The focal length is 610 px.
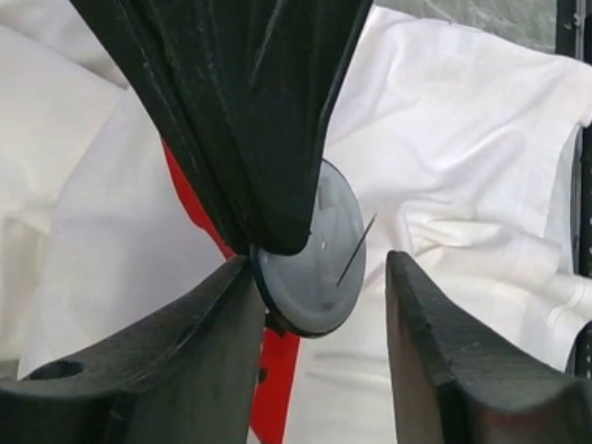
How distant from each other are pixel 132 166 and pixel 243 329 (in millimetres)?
140

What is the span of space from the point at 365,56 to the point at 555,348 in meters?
0.220

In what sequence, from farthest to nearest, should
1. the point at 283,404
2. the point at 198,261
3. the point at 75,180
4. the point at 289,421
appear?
the point at 289,421, the point at 283,404, the point at 75,180, the point at 198,261

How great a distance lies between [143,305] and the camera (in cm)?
19.9

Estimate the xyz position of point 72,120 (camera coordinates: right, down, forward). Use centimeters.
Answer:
(-10.8, -5.0, 30.3)

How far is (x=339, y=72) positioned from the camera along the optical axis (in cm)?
13.2

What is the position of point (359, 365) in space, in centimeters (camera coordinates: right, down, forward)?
(3.5, 7.9, 33.6)

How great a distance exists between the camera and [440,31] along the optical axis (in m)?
0.376

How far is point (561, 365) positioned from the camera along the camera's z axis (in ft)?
1.239

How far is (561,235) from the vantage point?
39.8 cm

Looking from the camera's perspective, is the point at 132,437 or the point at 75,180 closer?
the point at 132,437

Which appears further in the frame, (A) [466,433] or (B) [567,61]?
(B) [567,61]

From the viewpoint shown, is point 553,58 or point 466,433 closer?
point 466,433

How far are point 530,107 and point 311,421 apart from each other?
0.801ft

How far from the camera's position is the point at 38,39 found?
0.314 m

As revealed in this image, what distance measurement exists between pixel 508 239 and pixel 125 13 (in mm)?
290

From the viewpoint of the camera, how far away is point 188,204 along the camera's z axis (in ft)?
0.800

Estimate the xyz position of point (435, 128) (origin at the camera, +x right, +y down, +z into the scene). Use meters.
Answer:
(0.090, -0.060, 0.383)

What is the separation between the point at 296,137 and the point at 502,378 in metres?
0.069

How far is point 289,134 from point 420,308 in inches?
1.78

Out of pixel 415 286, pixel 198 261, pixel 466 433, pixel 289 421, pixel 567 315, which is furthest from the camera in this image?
pixel 567 315

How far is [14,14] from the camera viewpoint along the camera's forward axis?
329 millimetres

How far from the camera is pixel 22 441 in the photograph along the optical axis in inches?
1.93
